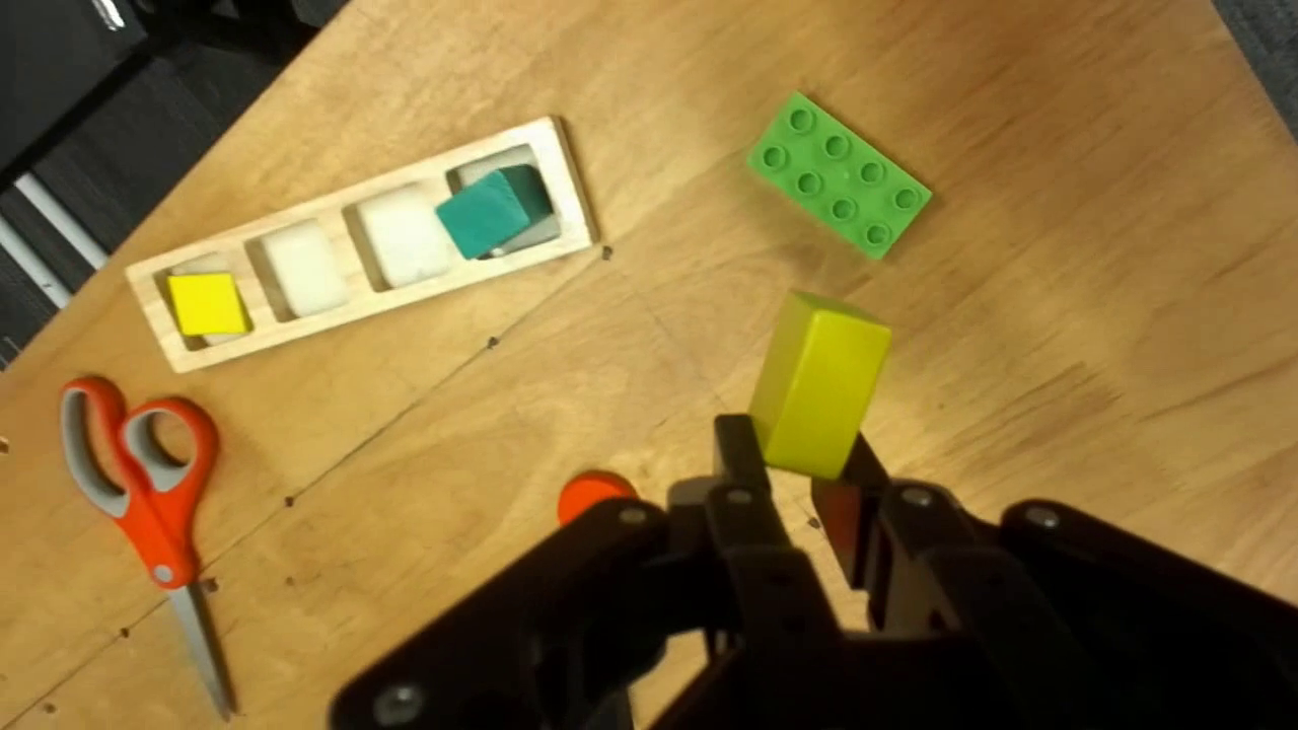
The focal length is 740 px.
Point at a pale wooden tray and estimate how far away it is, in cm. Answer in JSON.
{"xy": [533, 143], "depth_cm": 29.6}
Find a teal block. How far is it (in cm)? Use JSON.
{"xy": [498, 206], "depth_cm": 28.2}
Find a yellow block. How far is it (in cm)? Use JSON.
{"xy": [826, 353], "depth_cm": 14.7}
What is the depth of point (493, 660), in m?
0.09
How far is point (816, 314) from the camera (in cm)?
14.6
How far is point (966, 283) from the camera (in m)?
0.30
